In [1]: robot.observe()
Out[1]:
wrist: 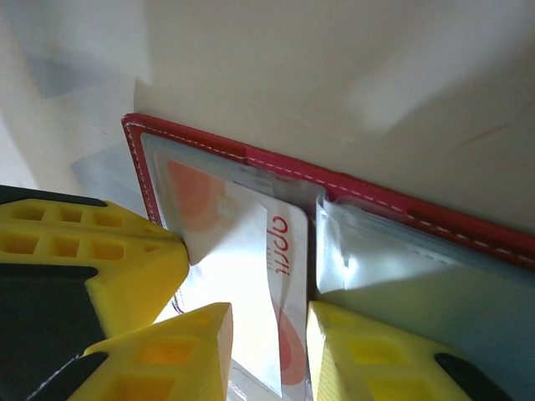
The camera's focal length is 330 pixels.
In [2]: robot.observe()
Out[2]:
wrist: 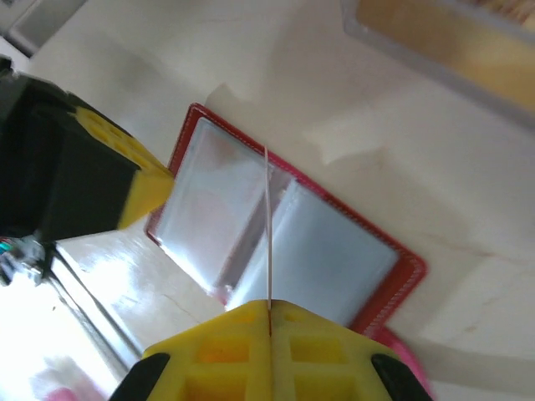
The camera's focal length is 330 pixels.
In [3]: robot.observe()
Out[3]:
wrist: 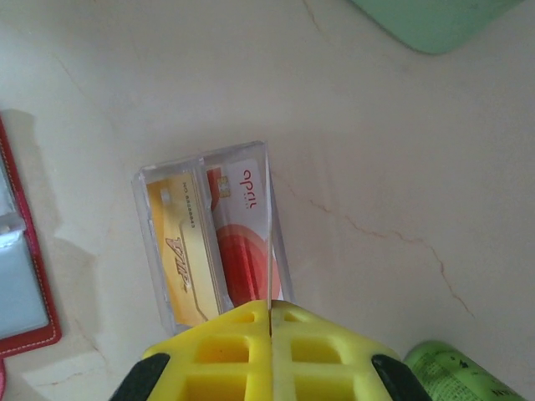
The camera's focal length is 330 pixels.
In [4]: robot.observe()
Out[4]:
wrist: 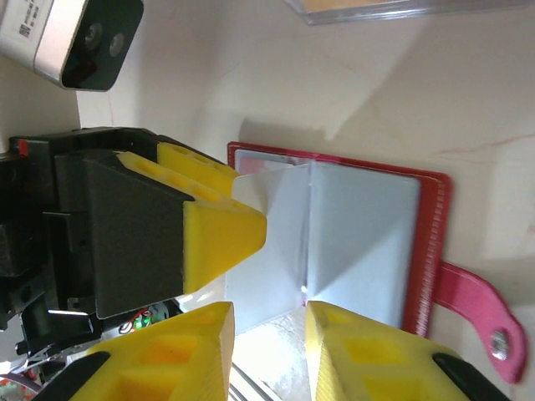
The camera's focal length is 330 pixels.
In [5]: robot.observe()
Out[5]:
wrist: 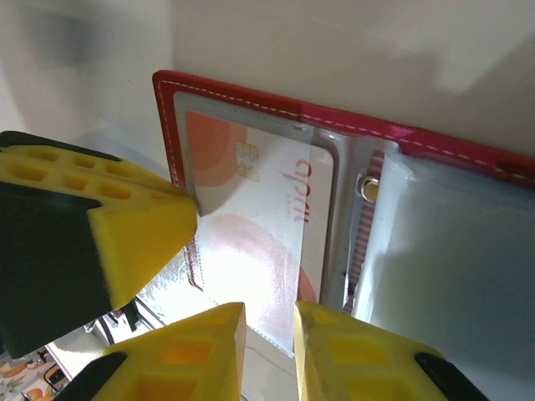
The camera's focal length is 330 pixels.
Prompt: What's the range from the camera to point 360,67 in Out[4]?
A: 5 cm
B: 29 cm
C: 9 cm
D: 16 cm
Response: D

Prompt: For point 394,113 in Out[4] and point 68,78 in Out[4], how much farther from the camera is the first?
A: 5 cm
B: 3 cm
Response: B

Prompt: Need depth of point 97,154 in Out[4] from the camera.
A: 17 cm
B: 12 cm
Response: B

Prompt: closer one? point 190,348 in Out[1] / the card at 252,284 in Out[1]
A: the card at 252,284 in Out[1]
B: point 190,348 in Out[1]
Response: B

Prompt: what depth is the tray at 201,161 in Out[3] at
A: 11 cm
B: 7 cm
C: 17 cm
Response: C

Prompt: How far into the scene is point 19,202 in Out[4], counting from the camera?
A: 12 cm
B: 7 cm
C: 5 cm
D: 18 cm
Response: A

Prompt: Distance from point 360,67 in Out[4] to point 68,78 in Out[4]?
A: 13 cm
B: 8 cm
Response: A

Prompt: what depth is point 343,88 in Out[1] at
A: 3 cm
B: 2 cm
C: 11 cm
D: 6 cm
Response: D

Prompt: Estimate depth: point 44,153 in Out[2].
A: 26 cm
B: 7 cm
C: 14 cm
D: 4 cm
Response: C

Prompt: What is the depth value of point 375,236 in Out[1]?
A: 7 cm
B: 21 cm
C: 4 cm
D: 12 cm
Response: A

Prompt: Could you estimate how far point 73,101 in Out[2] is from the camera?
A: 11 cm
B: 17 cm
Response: B

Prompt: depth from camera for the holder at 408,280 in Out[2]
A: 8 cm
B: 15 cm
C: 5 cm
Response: B

